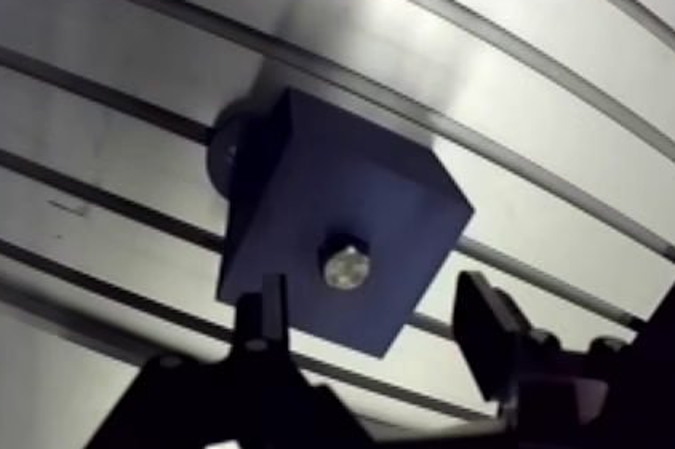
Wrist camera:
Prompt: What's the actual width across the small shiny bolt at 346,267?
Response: 0.016 m

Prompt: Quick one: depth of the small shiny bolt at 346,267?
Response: 0.221 m

